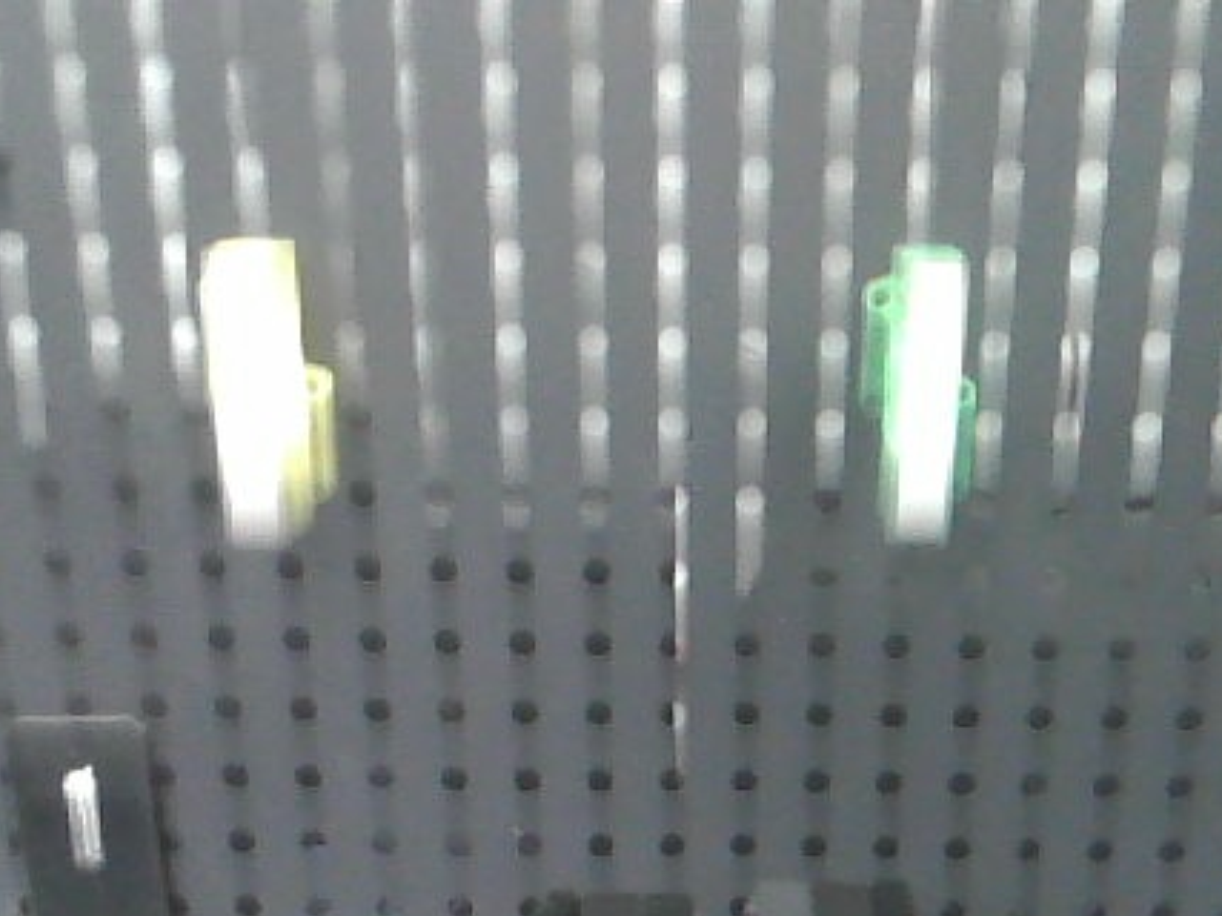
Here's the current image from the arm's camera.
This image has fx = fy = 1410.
Teleop here, how wide is the yellow lever at <258, 405> so I can set the jaws? ~2.5 cm
How far off is the bracket at <98, 914> from whoever took this picture? ~31.8 cm
Please estimate the real-world length of the yellow lever at <258, 405>, taking its longest visible dimension. ~6.3 cm
How far off is the yellow lever at <258, 405> from whoever took this picture? ~26.8 cm
